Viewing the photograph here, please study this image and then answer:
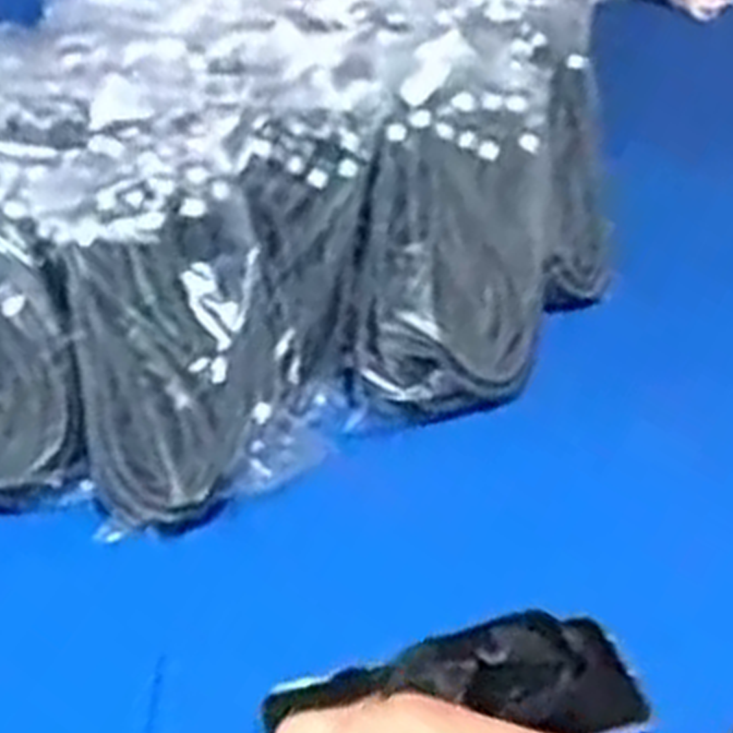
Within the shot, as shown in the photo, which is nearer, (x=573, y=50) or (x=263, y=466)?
(x=263, y=466)

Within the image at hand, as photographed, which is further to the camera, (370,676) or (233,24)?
(233,24)

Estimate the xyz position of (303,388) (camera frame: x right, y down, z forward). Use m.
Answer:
(-0.036, 0.013, 0.817)

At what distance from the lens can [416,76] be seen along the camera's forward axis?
0.80 metres

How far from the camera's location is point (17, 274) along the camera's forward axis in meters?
0.76

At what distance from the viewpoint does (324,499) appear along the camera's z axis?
790 millimetres

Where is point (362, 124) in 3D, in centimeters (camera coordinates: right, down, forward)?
(-0.2, -13.5, 79.2)

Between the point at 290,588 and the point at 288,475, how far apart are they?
0.06 metres

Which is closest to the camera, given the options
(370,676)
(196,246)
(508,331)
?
(370,676)

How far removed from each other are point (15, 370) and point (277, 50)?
25.0 cm

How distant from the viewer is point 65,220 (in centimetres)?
75.7

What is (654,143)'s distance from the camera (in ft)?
3.24

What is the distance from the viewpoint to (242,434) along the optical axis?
0.74 metres

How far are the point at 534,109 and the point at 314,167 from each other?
162 mm

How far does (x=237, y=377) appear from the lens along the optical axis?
2.422ft

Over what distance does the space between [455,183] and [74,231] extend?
211 millimetres

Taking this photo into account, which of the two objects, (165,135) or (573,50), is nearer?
(165,135)

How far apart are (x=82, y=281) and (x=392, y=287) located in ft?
0.56

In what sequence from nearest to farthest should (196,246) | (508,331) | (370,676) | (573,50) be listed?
(370,676) → (196,246) → (508,331) → (573,50)

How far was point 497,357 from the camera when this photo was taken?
2.663ft

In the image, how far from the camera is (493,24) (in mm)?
939

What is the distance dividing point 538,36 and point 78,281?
363mm

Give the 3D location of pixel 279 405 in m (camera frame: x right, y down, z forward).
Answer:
(-0.048, 0.021, 0.787)
